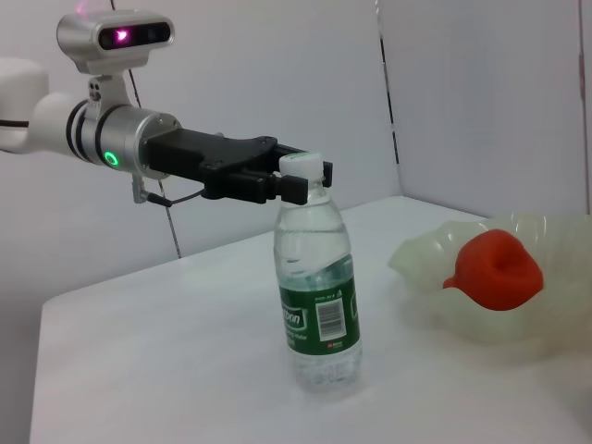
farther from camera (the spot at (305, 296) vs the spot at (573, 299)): The spot at (573, 299).
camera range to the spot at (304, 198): 40 cm.
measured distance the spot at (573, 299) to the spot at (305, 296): 26 cm.
